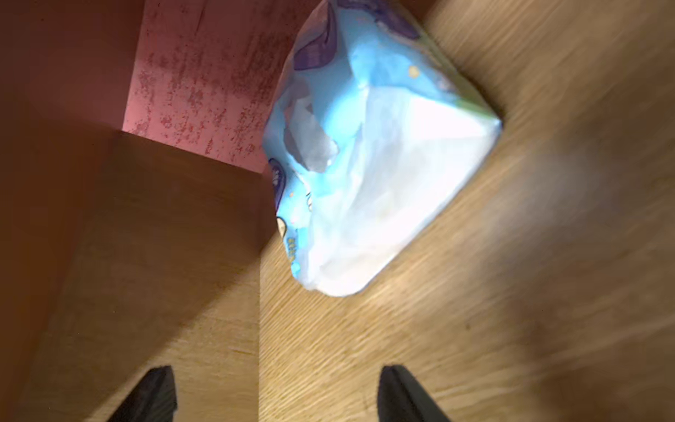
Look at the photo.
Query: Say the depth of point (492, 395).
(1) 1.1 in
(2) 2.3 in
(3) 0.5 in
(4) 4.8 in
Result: (4) 4.8 in
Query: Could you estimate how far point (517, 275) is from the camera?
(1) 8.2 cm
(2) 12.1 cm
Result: (2) 12.1 cm
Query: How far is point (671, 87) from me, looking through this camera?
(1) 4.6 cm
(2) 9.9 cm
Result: (2) 9.9 cm
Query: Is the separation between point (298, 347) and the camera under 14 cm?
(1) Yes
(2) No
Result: (2) No
